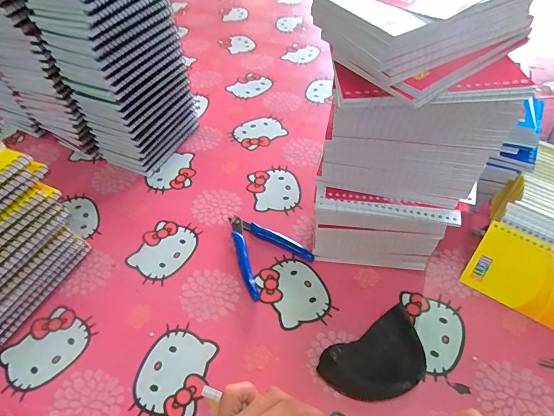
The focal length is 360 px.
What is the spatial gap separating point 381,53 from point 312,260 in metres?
0.27

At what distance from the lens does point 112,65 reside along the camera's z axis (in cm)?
43.1

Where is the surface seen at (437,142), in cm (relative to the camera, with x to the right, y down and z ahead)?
(12.9, -5.2, 28.4)

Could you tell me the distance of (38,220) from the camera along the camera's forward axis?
1.264 ft

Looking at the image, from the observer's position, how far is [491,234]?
377 mm

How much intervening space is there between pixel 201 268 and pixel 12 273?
0.18m

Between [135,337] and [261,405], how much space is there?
19.7 centimetres

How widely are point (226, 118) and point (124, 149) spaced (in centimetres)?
17.9

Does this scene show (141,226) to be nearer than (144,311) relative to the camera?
No

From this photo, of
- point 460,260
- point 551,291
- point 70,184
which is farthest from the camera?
point 70,184

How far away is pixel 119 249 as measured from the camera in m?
0.47

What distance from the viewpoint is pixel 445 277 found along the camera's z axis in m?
0.41

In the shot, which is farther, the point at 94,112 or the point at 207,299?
the point at 94,112

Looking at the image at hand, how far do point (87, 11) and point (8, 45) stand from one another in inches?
6.60

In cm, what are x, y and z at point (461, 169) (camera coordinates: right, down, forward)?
(15.5, -3.2, 29.7)

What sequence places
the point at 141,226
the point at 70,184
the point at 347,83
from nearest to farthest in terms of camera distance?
the point at 347,83
the point at 141,226
the point at 70,184

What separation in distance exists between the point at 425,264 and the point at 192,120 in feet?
1.35

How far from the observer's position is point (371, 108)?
0.27 m

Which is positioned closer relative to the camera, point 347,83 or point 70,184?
point 347,83

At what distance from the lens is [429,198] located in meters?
0.33

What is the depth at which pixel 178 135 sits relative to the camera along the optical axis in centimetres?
57.8

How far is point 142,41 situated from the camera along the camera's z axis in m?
0.46

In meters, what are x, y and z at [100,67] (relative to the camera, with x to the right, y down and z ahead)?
(-0.201, -0.160, 0.424)
